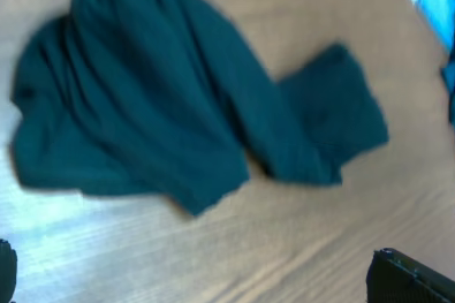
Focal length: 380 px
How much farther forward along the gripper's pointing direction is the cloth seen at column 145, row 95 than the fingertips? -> 22.0 centimetres or so.
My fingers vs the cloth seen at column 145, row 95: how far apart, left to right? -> Probably 4.0 centimetres left.
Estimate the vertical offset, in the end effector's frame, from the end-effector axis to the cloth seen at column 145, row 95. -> The gripper should go 3.9 centimetres down.
